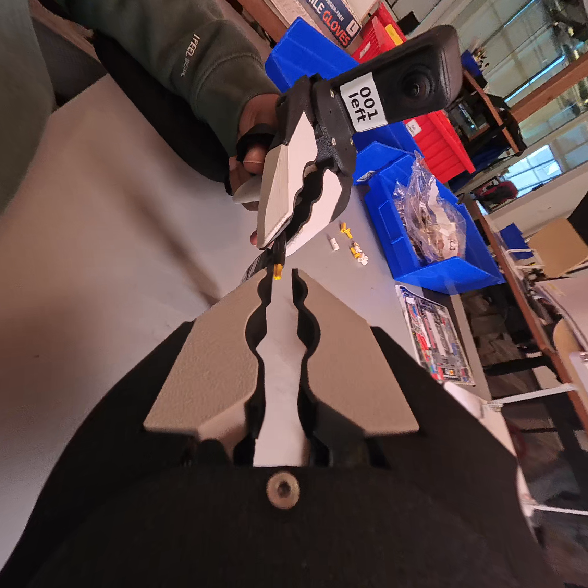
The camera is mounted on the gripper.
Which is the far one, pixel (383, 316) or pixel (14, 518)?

pixel (383, 316)

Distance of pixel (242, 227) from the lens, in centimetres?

29.1

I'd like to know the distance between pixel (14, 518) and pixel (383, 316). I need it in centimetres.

39.2

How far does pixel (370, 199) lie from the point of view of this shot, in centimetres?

53.0

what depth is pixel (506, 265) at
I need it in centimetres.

169.7

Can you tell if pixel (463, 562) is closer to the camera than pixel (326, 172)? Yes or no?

yes

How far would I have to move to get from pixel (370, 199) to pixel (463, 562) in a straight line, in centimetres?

54.9

